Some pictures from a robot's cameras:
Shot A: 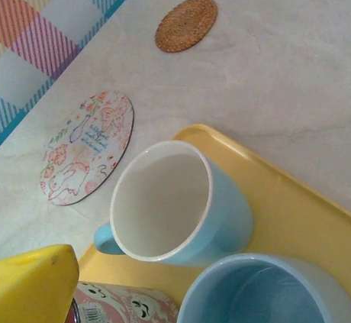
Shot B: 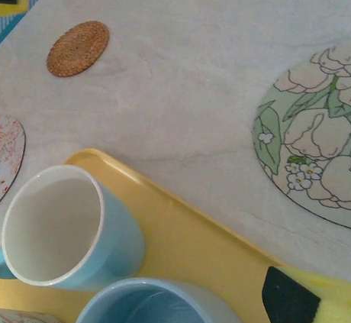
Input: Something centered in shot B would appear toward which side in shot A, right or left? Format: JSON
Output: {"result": "right"}
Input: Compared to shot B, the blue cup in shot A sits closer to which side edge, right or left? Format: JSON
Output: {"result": "right"}
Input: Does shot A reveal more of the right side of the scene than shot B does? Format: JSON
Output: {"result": "no"}
